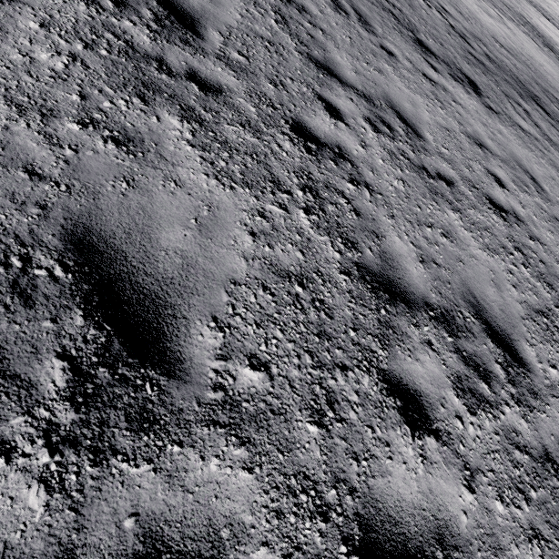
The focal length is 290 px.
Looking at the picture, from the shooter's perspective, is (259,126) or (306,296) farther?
(259,126)

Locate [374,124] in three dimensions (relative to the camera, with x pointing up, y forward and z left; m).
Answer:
(2.57, 4.80, -1.57)

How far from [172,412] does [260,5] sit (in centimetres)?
637

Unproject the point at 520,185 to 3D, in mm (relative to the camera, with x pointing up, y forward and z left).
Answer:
(2107, 6485, -5373)

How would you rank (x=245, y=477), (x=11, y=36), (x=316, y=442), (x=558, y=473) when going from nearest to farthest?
1. (x=245, y=477)
2. (x=316, y=442)
3. (x=11, y=36)
4. (x=558, y=473)

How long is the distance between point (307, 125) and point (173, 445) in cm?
385

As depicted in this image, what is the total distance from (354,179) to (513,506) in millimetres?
3648

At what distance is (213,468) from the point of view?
5.56ft

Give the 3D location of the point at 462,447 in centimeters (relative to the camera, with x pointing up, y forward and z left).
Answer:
(-148, 258, -161)

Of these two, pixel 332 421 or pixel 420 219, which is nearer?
pixel 332 421

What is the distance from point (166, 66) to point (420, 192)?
147 inches

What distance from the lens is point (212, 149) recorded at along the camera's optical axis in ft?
9.44

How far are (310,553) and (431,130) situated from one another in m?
6.72

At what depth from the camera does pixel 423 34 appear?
9079 millimetres

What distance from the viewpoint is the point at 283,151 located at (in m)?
3.38

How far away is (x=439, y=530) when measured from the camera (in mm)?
2138

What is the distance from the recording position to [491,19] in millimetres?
17562

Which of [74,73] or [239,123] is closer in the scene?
[74,73]

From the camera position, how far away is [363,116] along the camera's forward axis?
4.76 m

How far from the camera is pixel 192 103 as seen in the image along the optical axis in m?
3.06

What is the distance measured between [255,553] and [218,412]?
743 millimetres

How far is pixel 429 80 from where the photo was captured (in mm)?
7173

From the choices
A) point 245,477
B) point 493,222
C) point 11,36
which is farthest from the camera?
point 493,222
